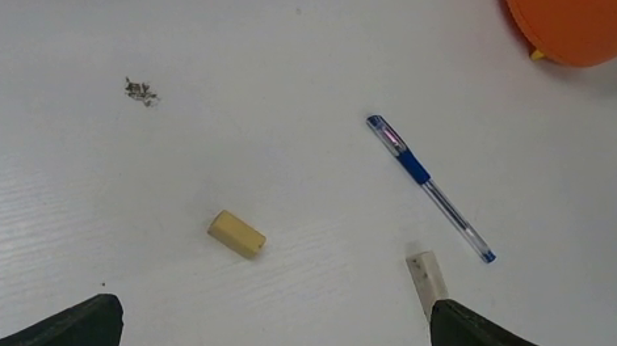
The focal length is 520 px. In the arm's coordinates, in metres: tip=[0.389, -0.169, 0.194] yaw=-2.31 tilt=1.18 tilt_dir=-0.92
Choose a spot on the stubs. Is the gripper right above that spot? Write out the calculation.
Stubs: pixel (234, 235)
Where the gripper would land: (164, 344)
Offset right in the image ≈ 0.033 m
Offset up in the image ≈ 0.066 m
Image right, in the arm's axes = (cos(yaw), sin(yaw)) = (cos(-2.31), sin(-2.31)) = (-0.674, -0.739)
Image up, in the arm's axes = (-sin(yaw), cos(yaw)) = (0.739, -0.674)
Move = offset right × image right + offset up × image up = 0.033 × (-0.674, -0.739) + 0.066 × (0.739, -0.674) = (0.027, -0.069) m
Goal = tip + move = (0.389, -0.169) + (0.027, -0.069) = (0.416, -0.238) m
Distance to move = √(0.027² + (-0.069)²) = 0.074 m
Lined up (within 0.02 m)? 0.074 ≥ 0.02, so no
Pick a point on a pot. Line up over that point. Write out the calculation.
Pot: pixel (573, 5)
Where the gripper would land: (164, 344)
Offset right in the image ≈ 0.288 m
Offset up in the image ≈ 0.271 m
Image right, in the arm's axes = (cos(yaw), sin(yaw)) = (cos(-2.31), sin(-2.31)) = (-0.674, -0.739)
Image up, in the arm's axes = (-sin(yaw), cos(yaw)) = (0.739, -0.674)
Move = offset right × image right + offset up × image up = 0.288 × (-0.674, -0.739) + 0.271 × (0.739, -0.674) = (0.006, -0.395) m
Goal = tip + move = (0.389, -0.169) + (0.006, -0.395) = (0.395, -0.564) m
Distance to move = √(0.006² + (-0.395)²) = 0.395 m
Lined up before the move (within 0.02 m)? 0.395 ≥ 0.02, so no
